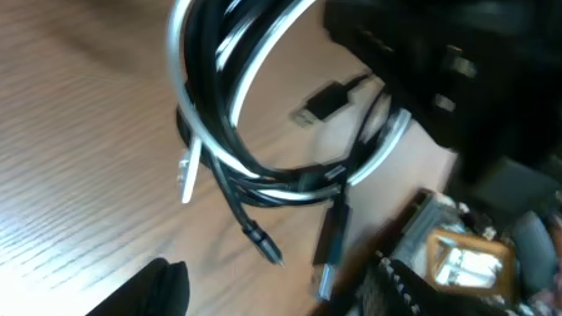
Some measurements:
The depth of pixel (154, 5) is 10in.
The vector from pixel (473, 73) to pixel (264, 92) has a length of 9in.
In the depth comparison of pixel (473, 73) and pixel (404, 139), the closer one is pixel (473, 73).
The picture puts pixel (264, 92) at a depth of 14in.
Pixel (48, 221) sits 9in from the camera.
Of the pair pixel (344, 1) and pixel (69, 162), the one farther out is pixel (69, 162).
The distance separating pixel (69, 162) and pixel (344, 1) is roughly 7in.
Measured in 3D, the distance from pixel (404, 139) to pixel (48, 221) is 17in.
